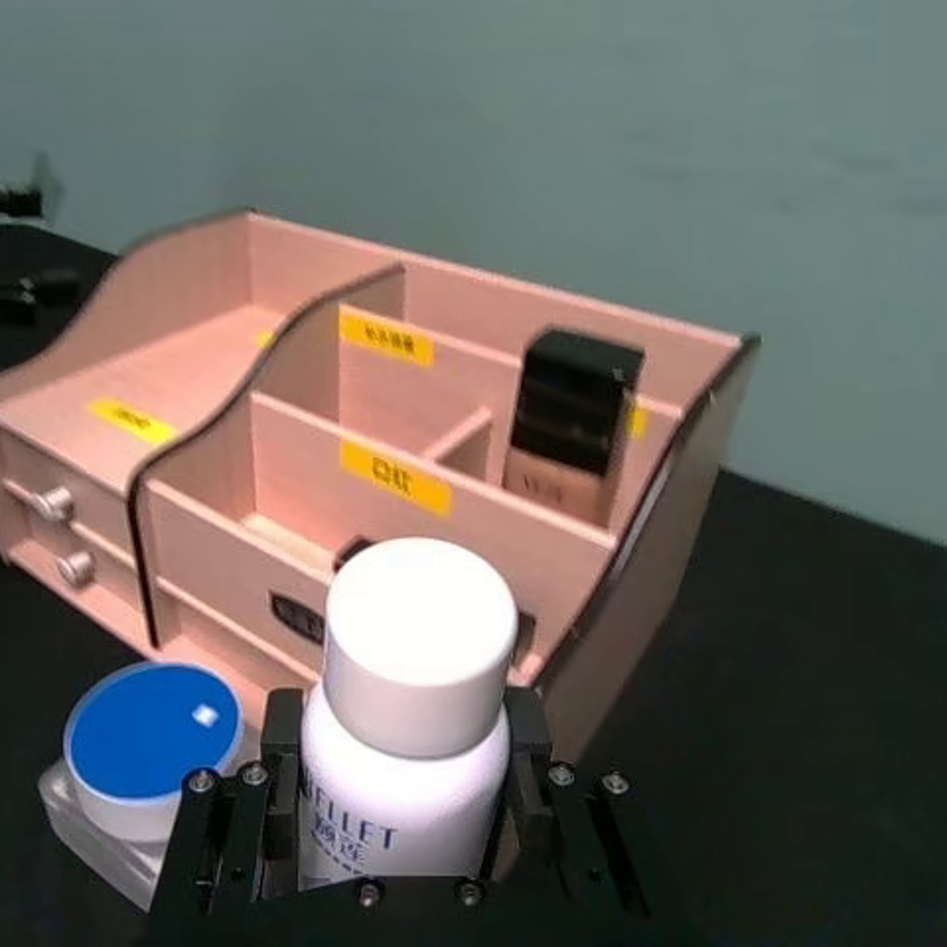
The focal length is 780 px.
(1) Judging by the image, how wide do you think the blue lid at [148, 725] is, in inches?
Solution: 2.1
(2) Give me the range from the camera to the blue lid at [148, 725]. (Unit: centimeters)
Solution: 24.0
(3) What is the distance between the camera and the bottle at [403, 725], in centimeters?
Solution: 12.9
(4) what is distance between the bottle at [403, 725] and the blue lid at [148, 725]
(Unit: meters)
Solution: 0.138
